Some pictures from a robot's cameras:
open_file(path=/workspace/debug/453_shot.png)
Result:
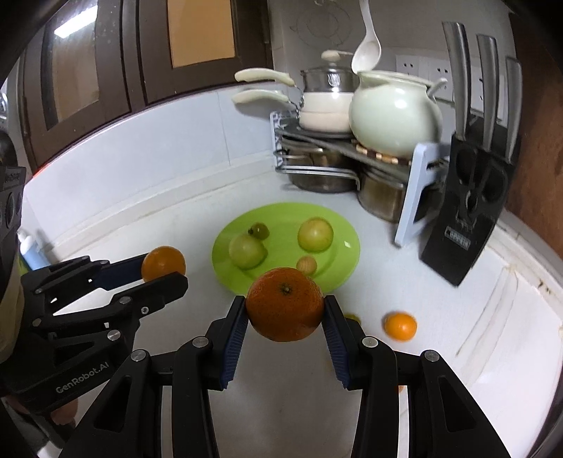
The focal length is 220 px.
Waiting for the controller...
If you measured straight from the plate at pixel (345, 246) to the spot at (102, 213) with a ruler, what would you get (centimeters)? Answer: ~56.5 cm
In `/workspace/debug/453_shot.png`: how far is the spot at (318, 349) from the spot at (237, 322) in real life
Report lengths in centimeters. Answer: Best guess: 15.3 cm.
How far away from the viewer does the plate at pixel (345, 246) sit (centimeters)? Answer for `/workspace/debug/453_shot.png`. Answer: Looks like 31.1 cm.
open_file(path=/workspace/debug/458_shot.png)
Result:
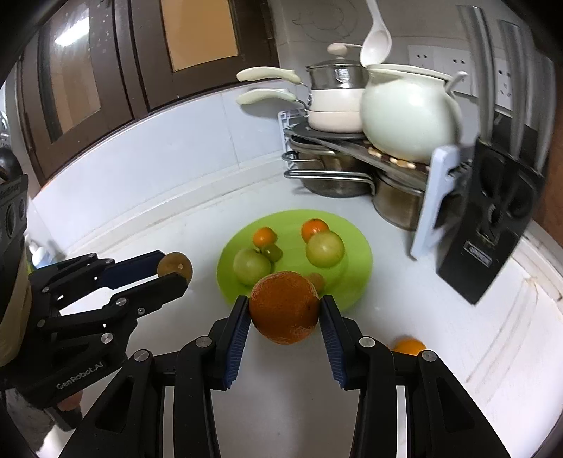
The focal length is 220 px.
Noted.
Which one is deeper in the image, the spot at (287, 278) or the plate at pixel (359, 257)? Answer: The more distant is the plate at pixel (359, 257).
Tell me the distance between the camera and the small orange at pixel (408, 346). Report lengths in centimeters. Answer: It's 17.2 cm away.
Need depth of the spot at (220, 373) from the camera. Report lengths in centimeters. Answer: Approximately 6.5 cm.
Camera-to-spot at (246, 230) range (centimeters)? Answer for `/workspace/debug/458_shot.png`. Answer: About 36.4 cm from the camera.
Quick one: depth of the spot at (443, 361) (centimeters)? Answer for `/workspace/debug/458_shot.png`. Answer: The spot at (443, 361) sits about 16.8 cm away.
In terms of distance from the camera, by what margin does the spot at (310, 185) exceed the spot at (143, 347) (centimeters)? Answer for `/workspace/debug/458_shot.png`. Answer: 21.5 cm more distance.
